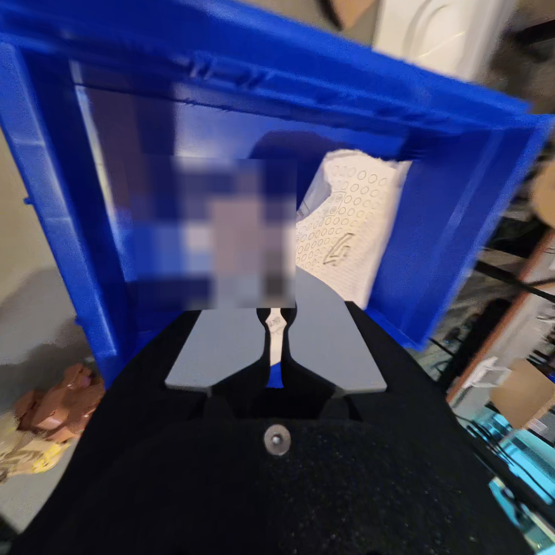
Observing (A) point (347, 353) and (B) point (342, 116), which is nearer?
(A) point (347, 353)

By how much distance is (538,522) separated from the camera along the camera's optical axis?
12.845 ft

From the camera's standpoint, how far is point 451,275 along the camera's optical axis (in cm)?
21.3

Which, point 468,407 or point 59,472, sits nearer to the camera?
point 59,472

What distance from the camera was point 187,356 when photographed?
0.072 meters

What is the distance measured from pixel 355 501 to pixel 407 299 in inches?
9.72

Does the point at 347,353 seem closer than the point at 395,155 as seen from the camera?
Yes

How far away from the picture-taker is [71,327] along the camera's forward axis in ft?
0.884

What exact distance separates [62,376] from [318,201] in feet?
1.220

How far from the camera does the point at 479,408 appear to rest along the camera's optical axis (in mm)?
1849

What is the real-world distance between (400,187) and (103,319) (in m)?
0.279

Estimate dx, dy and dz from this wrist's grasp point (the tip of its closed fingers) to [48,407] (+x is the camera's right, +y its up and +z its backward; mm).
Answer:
(-240, -145, -101)

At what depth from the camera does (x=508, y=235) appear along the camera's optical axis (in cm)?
141.6

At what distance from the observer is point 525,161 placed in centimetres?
16.4

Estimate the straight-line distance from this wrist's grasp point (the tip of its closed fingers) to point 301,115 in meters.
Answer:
0.112

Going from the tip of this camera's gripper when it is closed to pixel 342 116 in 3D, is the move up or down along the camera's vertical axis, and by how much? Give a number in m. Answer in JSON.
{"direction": "up", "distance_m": 0.104}

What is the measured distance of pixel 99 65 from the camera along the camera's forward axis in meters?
0.104

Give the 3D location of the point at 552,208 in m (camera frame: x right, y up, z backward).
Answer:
(0.282, 0.071, -0.239)

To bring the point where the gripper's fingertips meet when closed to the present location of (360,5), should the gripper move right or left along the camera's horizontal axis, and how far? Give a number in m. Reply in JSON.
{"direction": "right", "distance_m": 0.079}

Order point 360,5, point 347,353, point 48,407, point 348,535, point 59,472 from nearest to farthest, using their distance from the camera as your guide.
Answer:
point 348,535 < point 347,353 < point 360,5 < point 48,407 < point 59,472

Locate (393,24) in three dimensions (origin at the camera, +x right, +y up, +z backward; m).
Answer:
(0.121, 0.266, -0.244)

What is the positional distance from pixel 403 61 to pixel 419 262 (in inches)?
7.15

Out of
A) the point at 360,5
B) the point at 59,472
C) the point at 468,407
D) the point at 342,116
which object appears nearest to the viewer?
the point at 342,116

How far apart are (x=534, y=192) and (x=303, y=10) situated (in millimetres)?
294

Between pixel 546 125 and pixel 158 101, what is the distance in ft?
0.827

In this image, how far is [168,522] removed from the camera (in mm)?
39

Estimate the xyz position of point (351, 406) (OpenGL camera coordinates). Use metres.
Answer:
(0.019, -0.033, -0.060)
